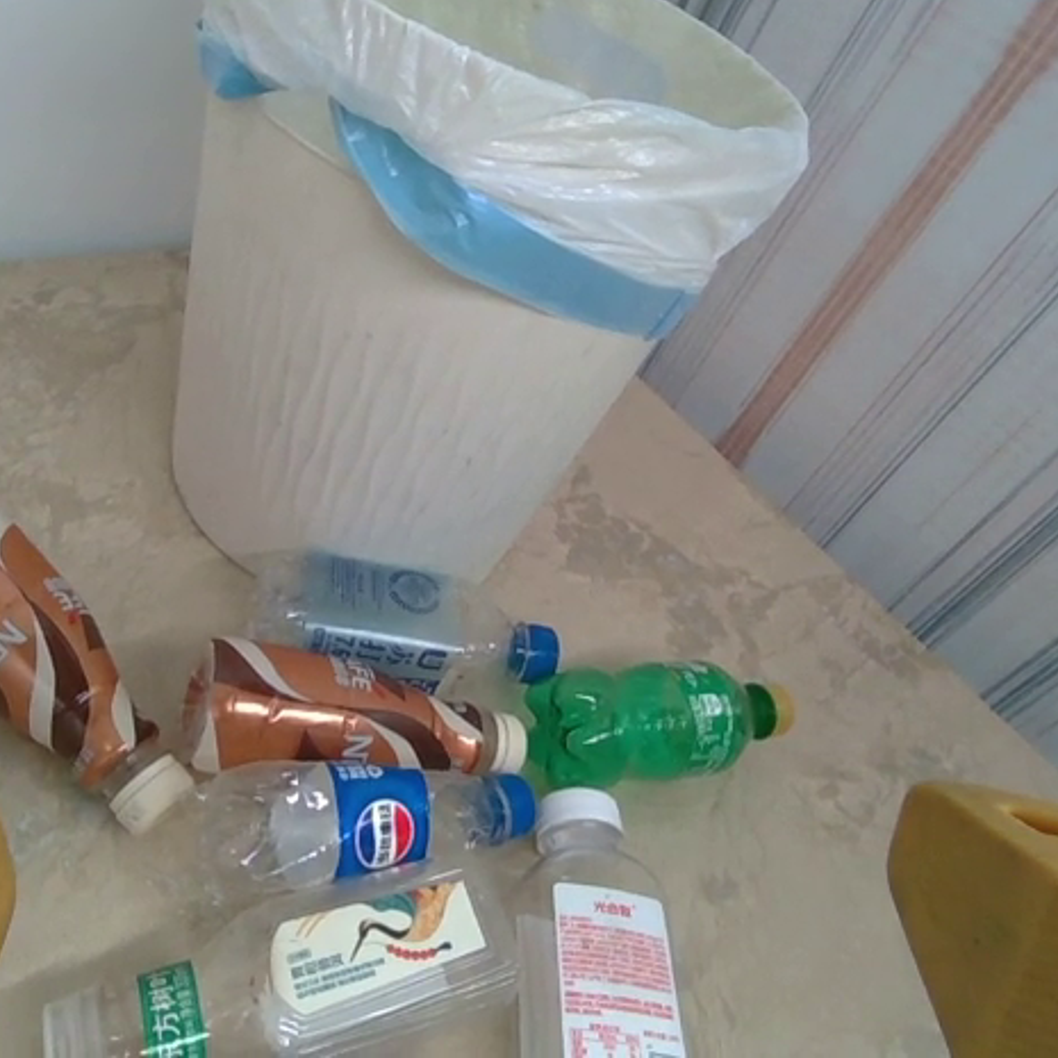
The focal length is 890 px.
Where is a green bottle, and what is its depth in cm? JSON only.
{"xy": [654, 717], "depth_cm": 44.2}
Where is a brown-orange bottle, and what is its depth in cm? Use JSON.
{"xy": [17, 635], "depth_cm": 35.9}
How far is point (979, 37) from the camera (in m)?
0.61
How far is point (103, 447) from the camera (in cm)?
52.3
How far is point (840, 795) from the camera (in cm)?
52.6
